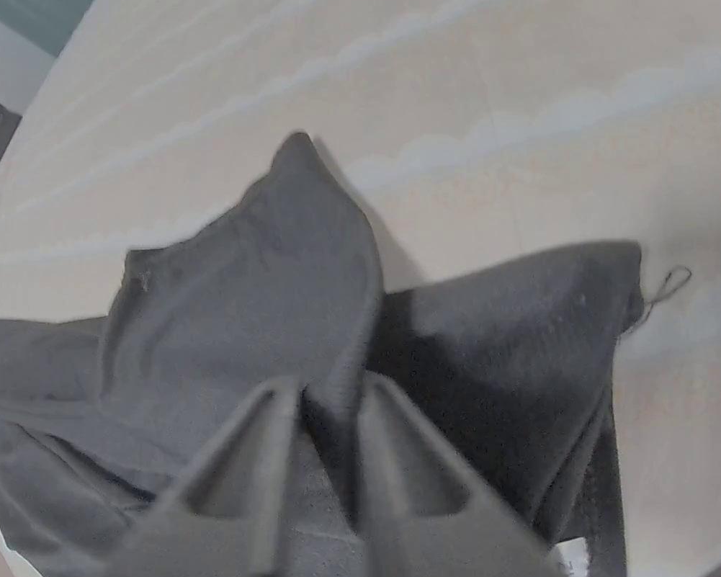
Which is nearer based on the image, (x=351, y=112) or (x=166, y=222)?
(x=351, y=112)

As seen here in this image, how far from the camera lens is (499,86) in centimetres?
12.9

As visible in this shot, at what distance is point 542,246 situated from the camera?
115mm

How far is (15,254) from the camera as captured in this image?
1.214 ft

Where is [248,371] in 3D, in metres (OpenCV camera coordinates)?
(-0.045, 0.035, 0.152)

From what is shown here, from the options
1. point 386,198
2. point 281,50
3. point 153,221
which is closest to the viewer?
point 386,198

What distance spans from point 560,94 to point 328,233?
0.105 meters

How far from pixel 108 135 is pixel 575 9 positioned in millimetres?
393

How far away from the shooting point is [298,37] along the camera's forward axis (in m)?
0.191

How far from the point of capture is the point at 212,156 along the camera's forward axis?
203mm

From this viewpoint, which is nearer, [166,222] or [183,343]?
[183,343]

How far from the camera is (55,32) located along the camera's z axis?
55.24 inches

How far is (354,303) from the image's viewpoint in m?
0.137

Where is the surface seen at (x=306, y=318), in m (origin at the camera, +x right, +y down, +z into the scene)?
(-0.021, 0.012, 0.146)

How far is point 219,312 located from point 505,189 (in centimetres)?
13.3

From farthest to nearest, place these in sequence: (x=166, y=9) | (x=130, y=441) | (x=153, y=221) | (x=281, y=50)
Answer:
(x=166, y=9) → (x=153, y=221) → (x=281, y=50) → (x=130, y=441)

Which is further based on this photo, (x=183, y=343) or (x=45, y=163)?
(x=45, y=163)

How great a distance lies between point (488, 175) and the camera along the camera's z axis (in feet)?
0.416

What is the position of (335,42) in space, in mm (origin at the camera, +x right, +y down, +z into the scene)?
(-12, -134, 176)

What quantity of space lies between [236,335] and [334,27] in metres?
0.175

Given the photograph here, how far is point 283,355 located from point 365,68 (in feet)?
0.451

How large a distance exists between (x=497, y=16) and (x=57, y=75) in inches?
37.79

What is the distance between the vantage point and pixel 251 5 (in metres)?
0.231
